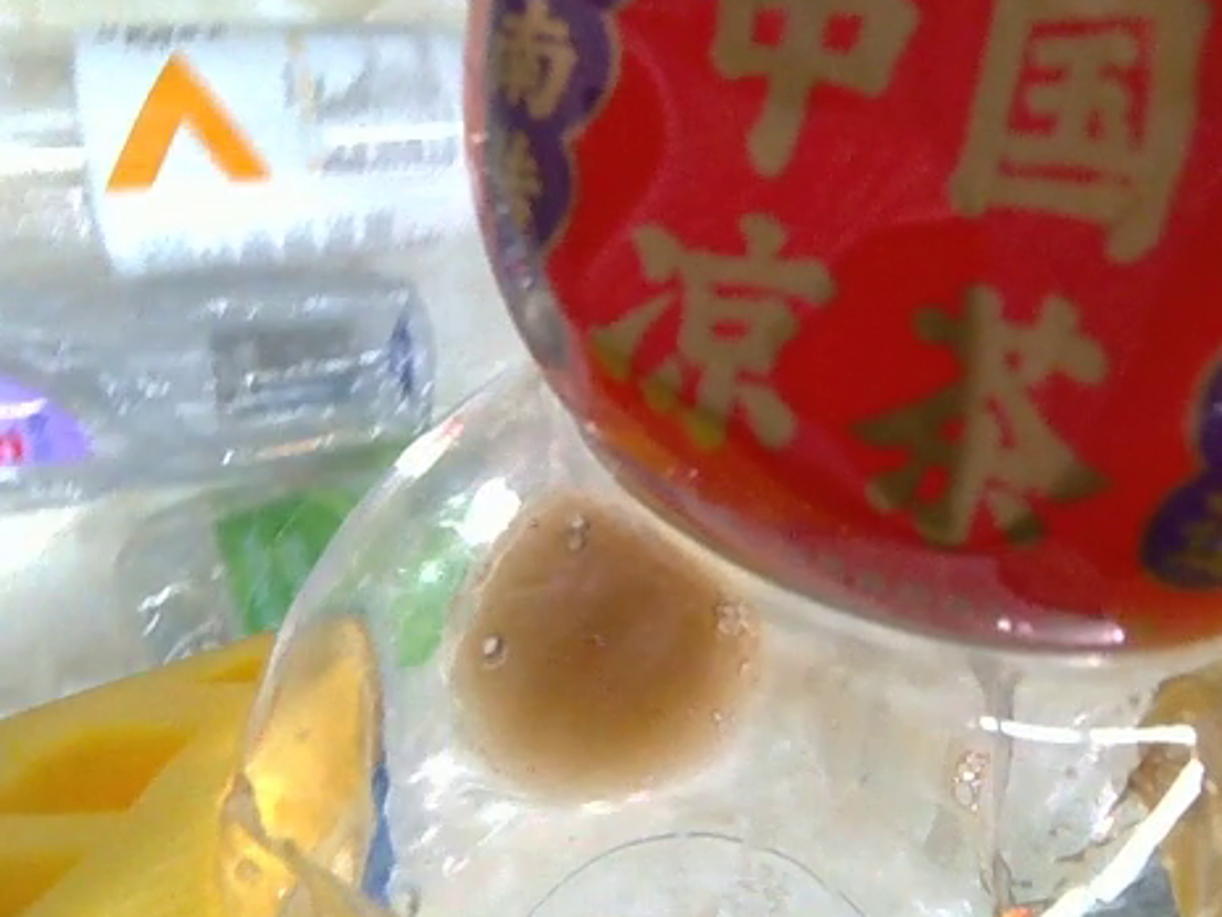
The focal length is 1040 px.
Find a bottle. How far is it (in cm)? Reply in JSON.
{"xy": [80, 391], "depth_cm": 25.1}
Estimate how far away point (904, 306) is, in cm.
7.5
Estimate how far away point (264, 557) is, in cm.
26.5
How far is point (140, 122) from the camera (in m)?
0.25
